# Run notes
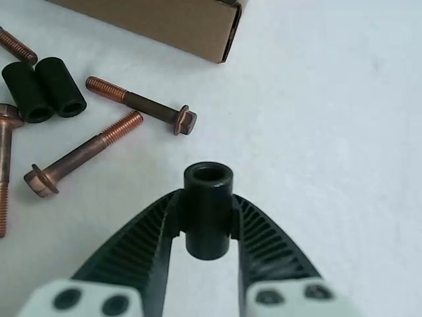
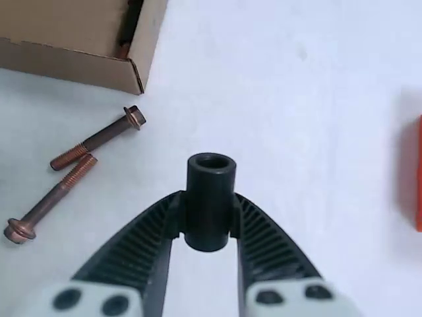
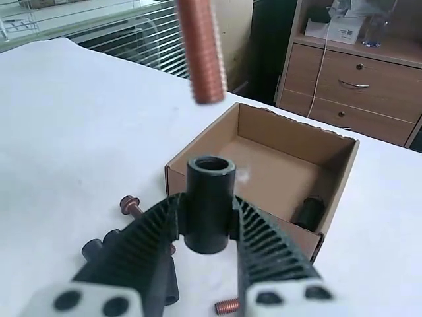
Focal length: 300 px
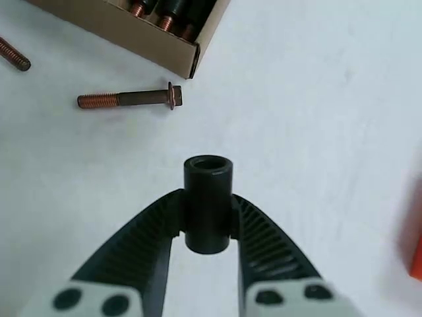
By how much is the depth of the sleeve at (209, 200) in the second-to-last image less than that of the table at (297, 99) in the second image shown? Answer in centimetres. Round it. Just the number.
13
